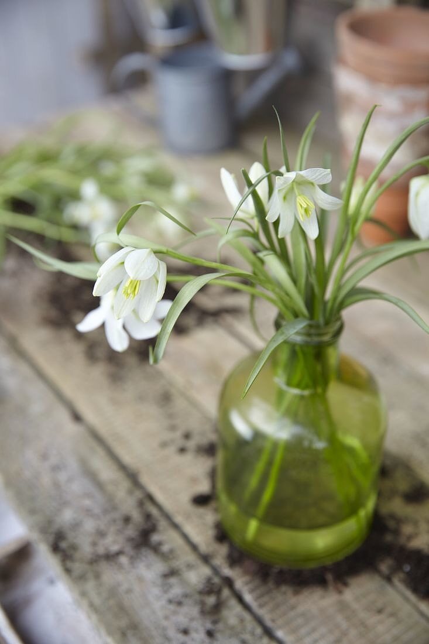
Input: Do you know how wide the white flower located at (123, 323) is? Reply in plain English.
Output: Somewhere near 0.050 meters.
Input: Do you know how wide the green glass vase located at (299, 452) is? Reply in plain English.
Output: Somewhere near 0.107 meters.
Input: Along the viewing direction, how far away is the narrow green leaf located at (348, 192)? Reply in plain English.
Output: Estimated at 0.610 meters.
